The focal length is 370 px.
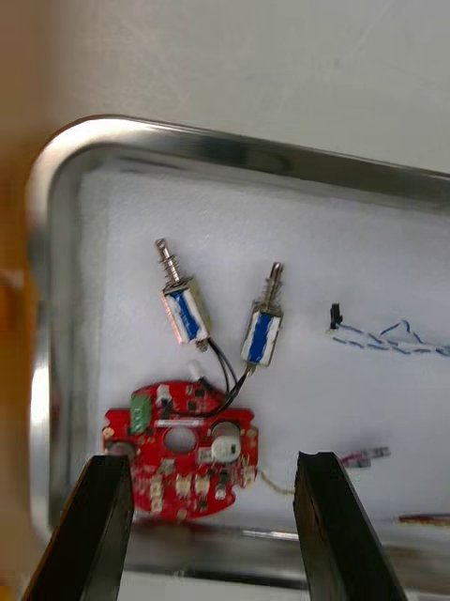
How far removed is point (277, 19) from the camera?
0.155 meters

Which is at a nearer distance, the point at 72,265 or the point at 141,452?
the point at 72,265

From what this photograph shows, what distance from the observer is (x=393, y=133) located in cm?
17.0

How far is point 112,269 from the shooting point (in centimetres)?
18.8

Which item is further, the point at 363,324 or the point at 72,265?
the point at 363,324

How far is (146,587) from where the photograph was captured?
277 mm

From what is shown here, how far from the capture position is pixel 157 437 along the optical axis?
21.5cm

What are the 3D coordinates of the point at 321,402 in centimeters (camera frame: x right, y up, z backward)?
(6.2, -6.5, -21.6)

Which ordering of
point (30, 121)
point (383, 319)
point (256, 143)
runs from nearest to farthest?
point (256, 143)
point (30, 121)
point (383, 319)

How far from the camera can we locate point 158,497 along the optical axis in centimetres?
21.9

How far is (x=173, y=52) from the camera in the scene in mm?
159

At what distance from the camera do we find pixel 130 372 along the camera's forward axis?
8.20 inches

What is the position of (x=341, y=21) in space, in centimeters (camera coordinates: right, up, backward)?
(5.4, 11.5, -15.5)

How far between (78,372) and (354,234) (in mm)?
165

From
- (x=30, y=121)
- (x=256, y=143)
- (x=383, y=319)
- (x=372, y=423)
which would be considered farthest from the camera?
(x=372, y=423)

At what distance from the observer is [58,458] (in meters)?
0.207

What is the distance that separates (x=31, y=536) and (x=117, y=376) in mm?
149

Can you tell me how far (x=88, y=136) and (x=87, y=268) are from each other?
0.068m

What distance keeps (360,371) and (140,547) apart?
17.6cm

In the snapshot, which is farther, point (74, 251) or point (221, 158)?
point (74, 251)

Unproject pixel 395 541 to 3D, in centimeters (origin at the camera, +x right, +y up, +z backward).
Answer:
(12.5, -17.5, -25.5)

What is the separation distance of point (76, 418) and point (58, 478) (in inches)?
1.42

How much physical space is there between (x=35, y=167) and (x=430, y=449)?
0.875 feet
